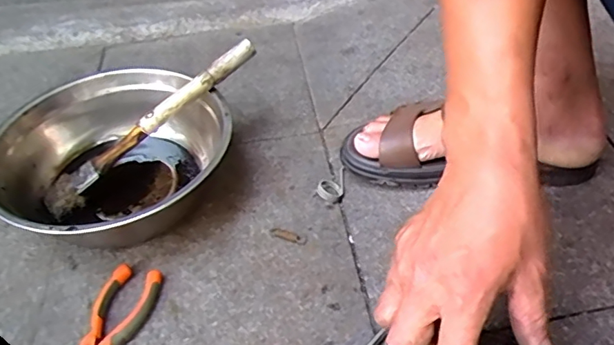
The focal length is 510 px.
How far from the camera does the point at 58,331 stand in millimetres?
458

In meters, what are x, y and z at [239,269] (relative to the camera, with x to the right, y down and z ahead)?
(-0.067, 0.095, 0.498)

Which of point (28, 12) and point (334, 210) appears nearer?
point (334, 210)

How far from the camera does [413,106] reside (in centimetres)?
57.6

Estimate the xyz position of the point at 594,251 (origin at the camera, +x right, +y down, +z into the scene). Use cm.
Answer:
(26.6, 7.3, 47.2)

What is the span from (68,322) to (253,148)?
27.4cm

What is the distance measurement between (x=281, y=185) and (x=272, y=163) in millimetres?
38

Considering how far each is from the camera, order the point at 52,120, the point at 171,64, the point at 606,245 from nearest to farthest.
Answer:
the point at 606,245 → the point at 52,120 → the point at 171,64

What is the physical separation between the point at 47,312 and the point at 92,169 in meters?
0.15

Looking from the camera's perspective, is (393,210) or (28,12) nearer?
(393,210)

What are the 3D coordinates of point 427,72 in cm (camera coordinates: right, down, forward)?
(16.3, -13.6, 68.9)

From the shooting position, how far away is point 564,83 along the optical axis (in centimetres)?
45.9

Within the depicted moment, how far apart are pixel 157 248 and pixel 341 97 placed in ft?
1.02

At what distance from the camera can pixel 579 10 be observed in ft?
1.50

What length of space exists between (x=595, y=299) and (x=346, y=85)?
392 mm

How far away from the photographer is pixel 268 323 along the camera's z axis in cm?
45.7

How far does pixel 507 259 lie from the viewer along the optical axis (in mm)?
287

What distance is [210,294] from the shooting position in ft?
1.57

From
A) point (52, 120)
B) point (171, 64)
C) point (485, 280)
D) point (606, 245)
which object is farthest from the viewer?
point (171, 64)

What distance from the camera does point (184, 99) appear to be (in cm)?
55.9

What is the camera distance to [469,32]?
310mm

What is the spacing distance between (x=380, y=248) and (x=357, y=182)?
0.09m

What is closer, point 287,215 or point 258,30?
point 287,215
